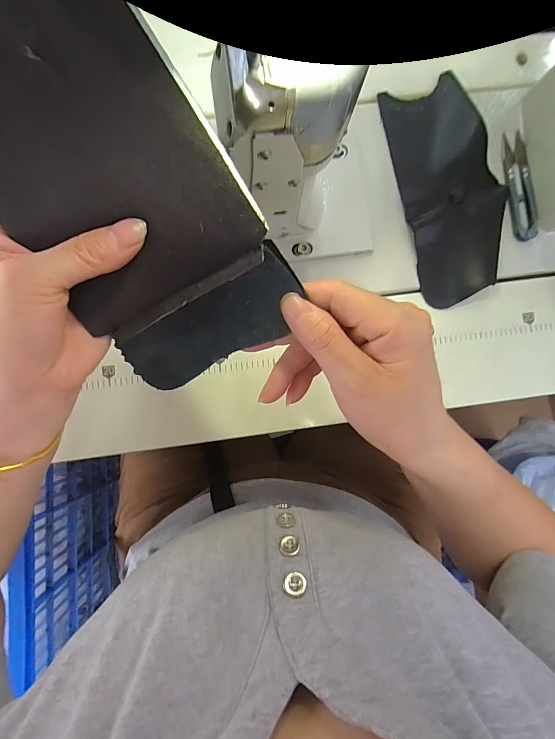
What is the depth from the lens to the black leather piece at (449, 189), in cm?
32.7
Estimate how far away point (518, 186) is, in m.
0.330
